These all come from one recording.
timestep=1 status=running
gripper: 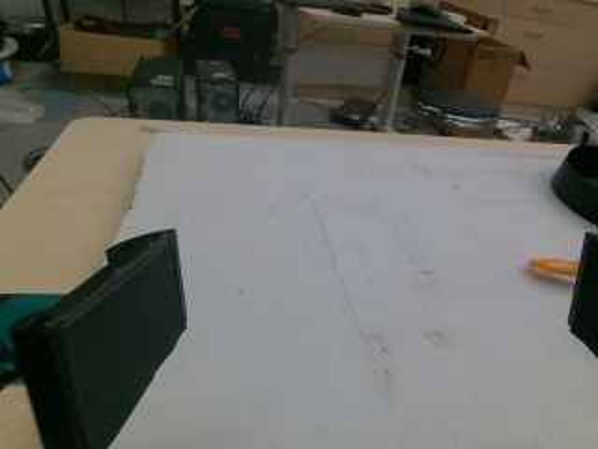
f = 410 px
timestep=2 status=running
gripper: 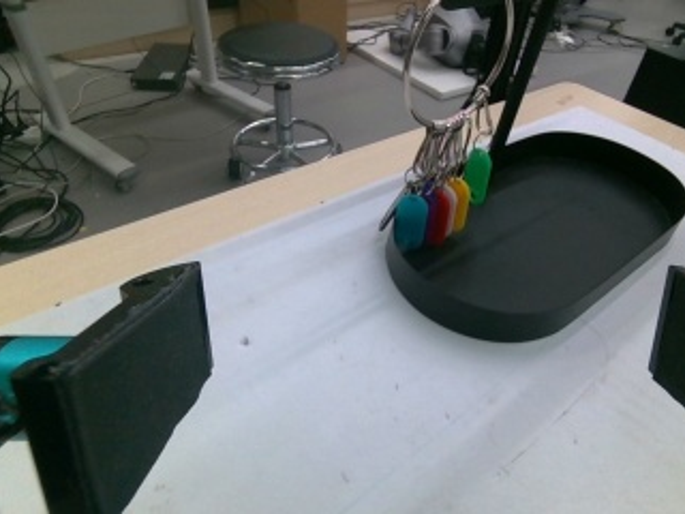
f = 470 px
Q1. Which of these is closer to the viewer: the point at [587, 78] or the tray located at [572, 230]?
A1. The tray located at [572, 230]

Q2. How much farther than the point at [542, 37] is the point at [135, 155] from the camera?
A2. 134 cm

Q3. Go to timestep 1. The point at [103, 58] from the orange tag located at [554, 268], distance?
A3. 246 cm

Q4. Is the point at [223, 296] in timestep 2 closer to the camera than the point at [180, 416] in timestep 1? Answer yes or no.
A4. No

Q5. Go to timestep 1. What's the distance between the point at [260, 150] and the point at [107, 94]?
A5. 231 cm

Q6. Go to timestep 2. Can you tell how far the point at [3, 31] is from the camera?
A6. 219 cm

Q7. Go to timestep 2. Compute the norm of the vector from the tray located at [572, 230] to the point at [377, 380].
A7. 23 cm

